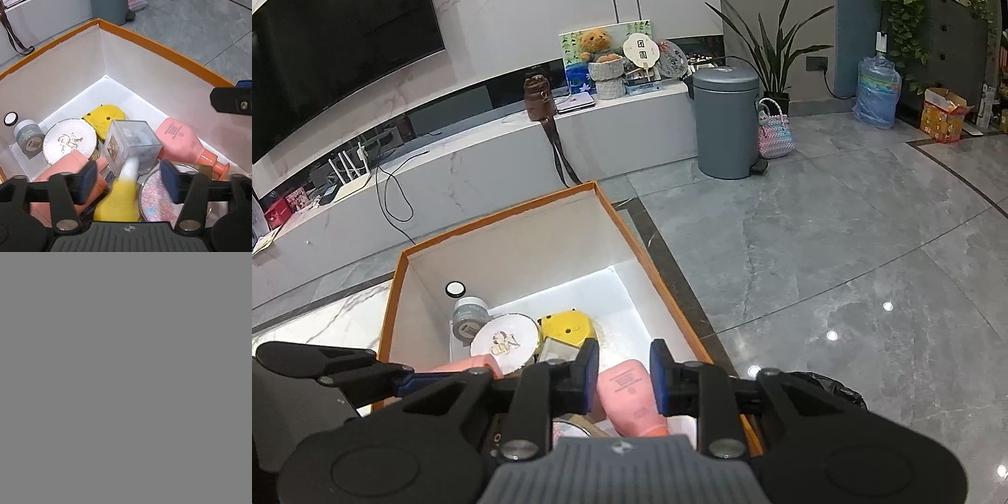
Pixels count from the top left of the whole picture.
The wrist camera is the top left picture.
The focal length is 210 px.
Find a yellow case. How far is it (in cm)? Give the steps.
Position in the image: (104, 116)
Edge pixels: (94, 128), (120, 109)
Apparent span = √((120 − 94)² + (128 − 109)²) = 32 px
Actual span ≈ 4.7 cm
Distance = focal length × actual span / apparent span = 210 × 4.7 / 32 = 30.8 cm
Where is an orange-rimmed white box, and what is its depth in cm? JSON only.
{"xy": [39, 51], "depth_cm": 24.3}
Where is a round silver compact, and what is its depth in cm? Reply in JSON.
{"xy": [70, 140], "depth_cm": 26.4}
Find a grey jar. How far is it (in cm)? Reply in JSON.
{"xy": [29, 136], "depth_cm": 25.6}
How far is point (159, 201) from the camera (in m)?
0.183
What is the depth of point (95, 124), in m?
0.286
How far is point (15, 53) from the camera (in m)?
1.135
